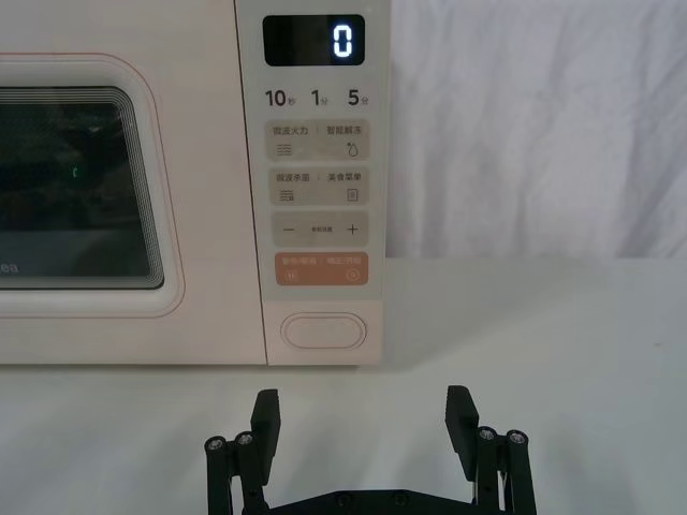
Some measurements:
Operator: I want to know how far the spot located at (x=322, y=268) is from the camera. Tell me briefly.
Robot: Roughly 10.5 in.
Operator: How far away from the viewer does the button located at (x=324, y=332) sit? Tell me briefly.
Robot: The depth is 11.3 in.
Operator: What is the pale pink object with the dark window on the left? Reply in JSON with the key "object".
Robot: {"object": "microwave oven"}
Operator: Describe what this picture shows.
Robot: A pale pink microwave with a lit digital display and a control panel stands on a white surface in front of a white curtain, with an open black gripper reaching in from the bottom.
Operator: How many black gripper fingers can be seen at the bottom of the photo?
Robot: Two fingers
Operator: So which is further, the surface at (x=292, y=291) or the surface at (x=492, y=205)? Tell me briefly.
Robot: The surface at (x=492, y=205) is the farther one.
